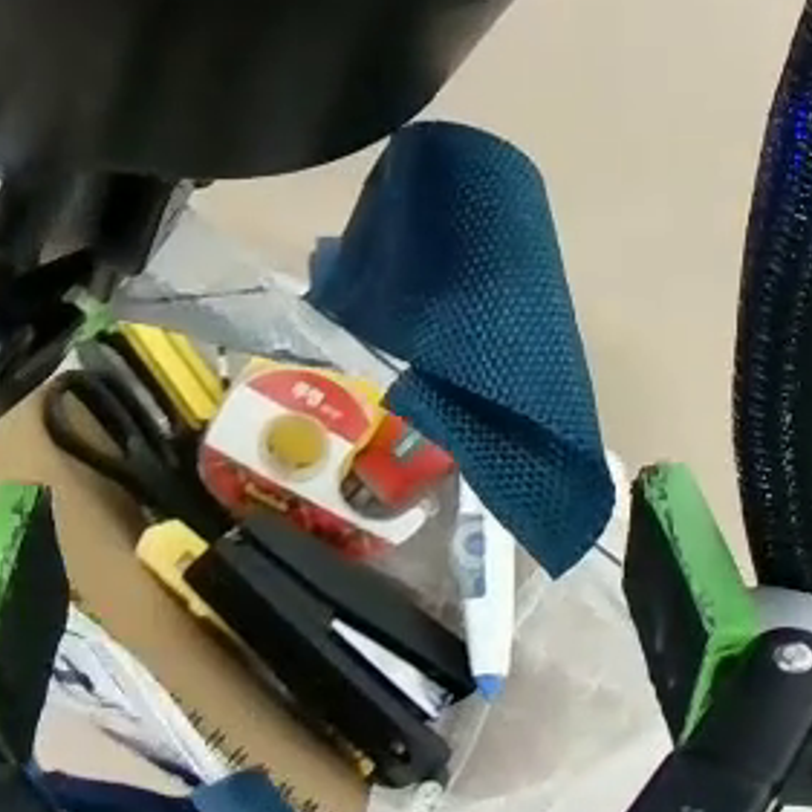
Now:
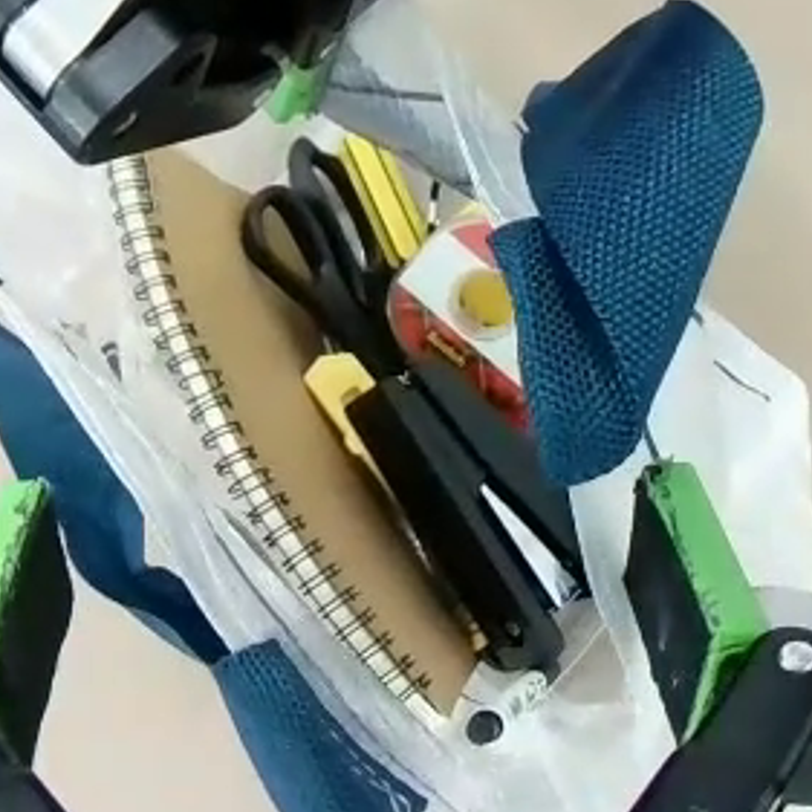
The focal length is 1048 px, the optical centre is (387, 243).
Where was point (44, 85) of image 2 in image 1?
out of view
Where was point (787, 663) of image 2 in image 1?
on the gripper
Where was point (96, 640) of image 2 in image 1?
out of view
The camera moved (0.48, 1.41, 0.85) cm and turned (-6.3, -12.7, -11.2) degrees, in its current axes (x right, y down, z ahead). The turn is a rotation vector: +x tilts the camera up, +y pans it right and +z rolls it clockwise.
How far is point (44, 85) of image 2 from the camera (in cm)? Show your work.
Match in image 1: out of view, so can't triangulate
Depth ≈ 11.5 cm
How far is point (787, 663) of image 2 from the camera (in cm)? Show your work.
Match in image 1: it moves with the camera, so can't triangulate
Depth ≈ 9.4 cm
